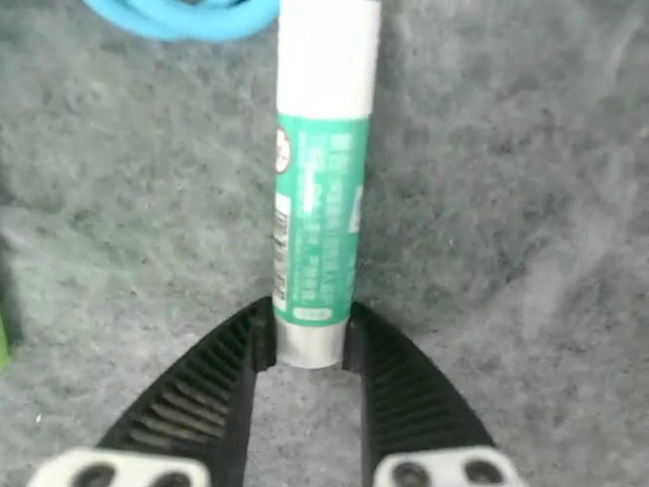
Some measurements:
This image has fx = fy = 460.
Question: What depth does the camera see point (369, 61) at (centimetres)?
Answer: 9.0

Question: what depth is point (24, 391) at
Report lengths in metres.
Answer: 0.140

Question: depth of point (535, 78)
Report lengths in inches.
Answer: 4.1

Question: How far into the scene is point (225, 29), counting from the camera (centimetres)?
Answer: 9.8

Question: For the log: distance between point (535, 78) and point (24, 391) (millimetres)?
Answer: 167

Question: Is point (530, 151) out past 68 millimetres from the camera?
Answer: Yes.

